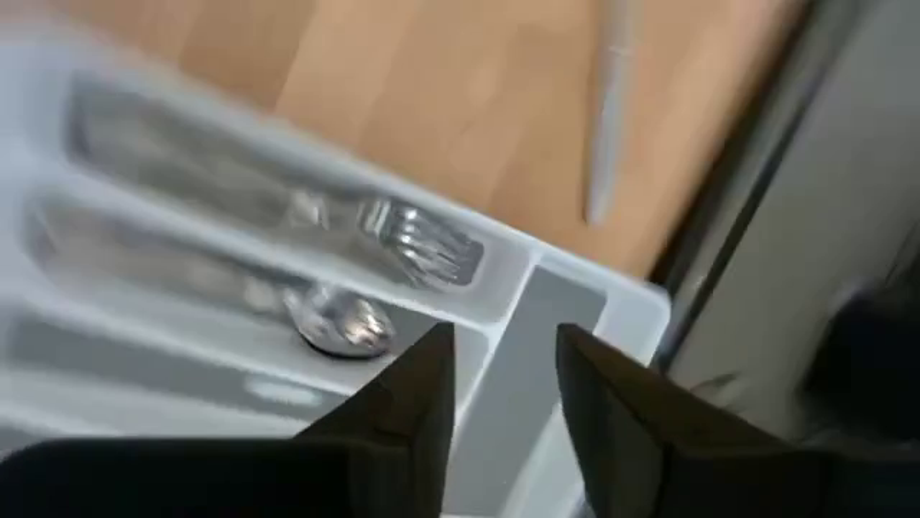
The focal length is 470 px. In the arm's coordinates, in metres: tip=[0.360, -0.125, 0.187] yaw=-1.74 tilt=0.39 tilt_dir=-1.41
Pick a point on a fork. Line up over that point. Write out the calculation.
Fork: at (417, 242)
Spot straight below the gripper: (370, 229)
Gap right in the image: about 0.026 m
Gap up in the image: about -0.009 m
Image right, in the arm's axes = (cos(yaw), sin(yaw)) = (cos(-1.74), sin(-1.74)) = (-0.168, -0.986)
Image up, in the arm's axes = (-sin(yaw), cos(yaw)) = (0.986, -0.168)
Move = gap right * image right + gap up * image up = 0.026 * (-0.168, -0.986) + (-0.009) * (0.986, -0.168) = (-0.013, -0.024) m
New position = tip + move = (0.360, -0.125) + (-0.013, -0.024) = (0.347, -0.149) m
Length of the move = sqrt((-0.013)^2 + (-0.024)^2) = 0.027 m
Lined up already (within 0.02 m)? 0.027 >= 0.02, so no
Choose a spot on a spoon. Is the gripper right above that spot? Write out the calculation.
Spoon: at (339, 320)
Spot straight below the gripper: (370, 229)
Gap right in the image: about -0.021 m
Gap up in the image: about -0.049 m
Image right, in the arm's axes = (cos(yaw), sin(yaw)) = (cos(-1.74), sin(-1.74)) = (-0.168, -0.986)
Image up, in the arm's axes = (-sin(yaw), cos(yaw)) = (0.986, -0.168)
Move = gap right * image right + gap up * image up = -0.021 * (-0.168, -0.986) + (-0.049) * (0.986, -0.168) = (-0.045, 0.029) m
New position = tip + move = (0.360, -0.125) + (-0.045, 0.029) = (0.315, -0.096) m
Length of the move = sqrt((-0.045)^2 + 0.029^2) = 0.054 m
Lined up (within 0.02 m)? 0.054 >= 0.02, so no
